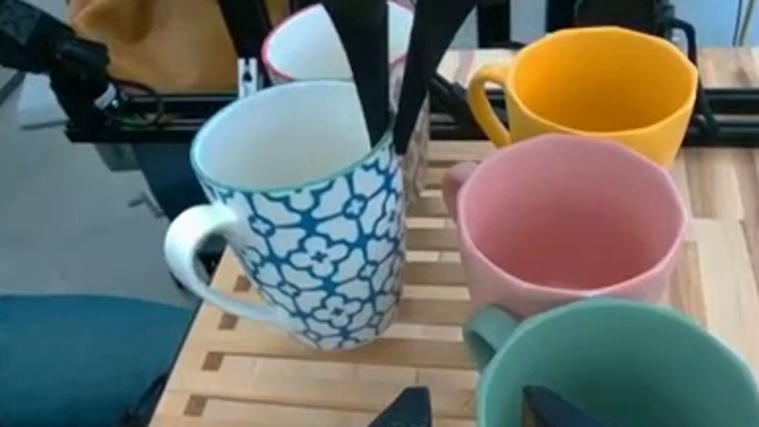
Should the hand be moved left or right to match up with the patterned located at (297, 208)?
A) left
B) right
A) left
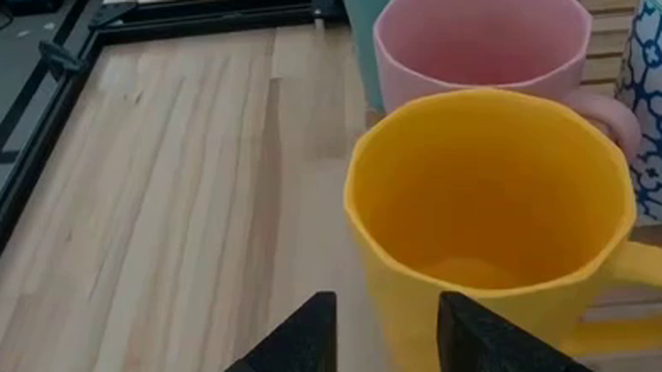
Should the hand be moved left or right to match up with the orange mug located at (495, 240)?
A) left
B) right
B) right
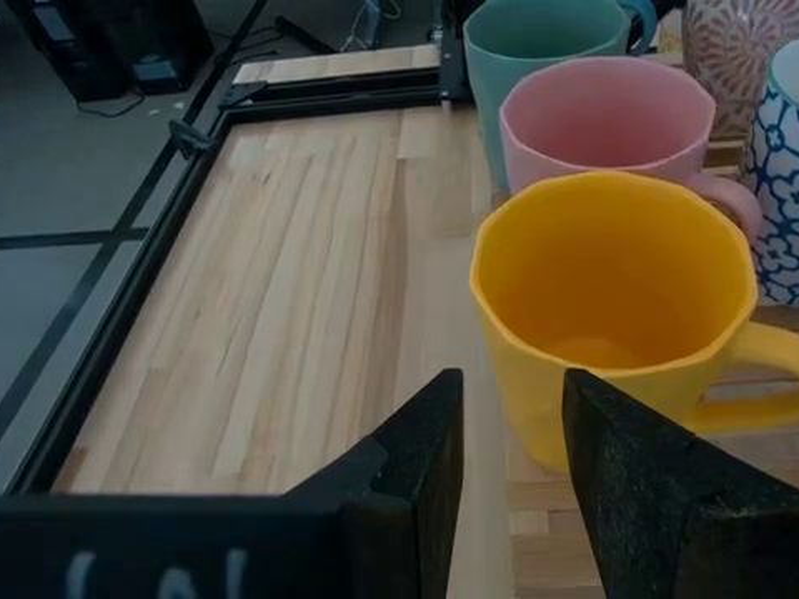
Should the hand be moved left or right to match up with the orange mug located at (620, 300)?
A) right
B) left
A) right
